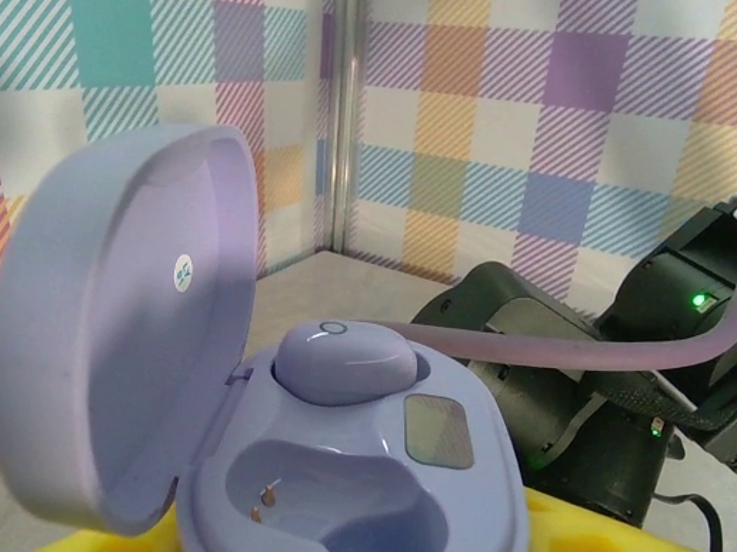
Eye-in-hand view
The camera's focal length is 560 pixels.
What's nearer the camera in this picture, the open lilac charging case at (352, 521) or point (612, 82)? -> open lilac charging case at (352, 521)
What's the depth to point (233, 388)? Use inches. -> 3
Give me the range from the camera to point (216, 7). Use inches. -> 25
